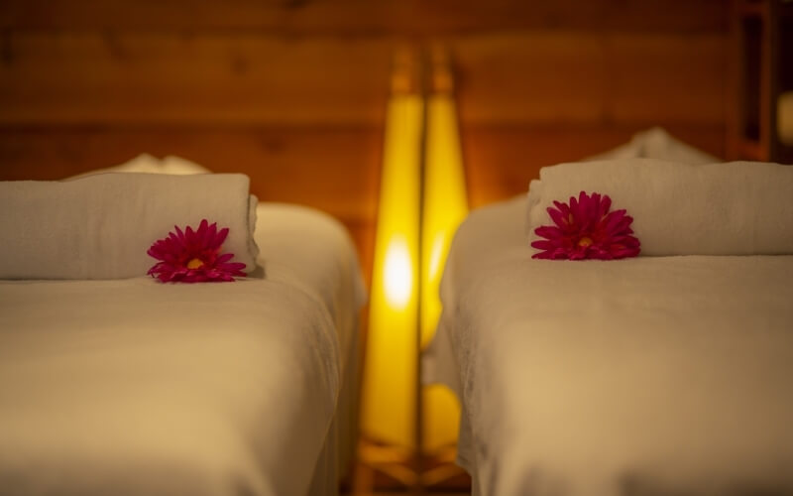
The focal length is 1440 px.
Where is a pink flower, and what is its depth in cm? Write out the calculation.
Pixel: (587, 231)
Edge pixels: (534, 231), (632, 230)
Span in pixels = sqrt((632 - 534)^2 + (231 - 230)^2) = 98 px
Actual span: about 10.5 cm
Depth = focal length * actual span / span in pixels = 1440 * 10.5 / 98 = 154.3 cm
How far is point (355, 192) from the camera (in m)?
1.968
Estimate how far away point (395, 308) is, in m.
1.838
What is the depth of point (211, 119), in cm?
195.3
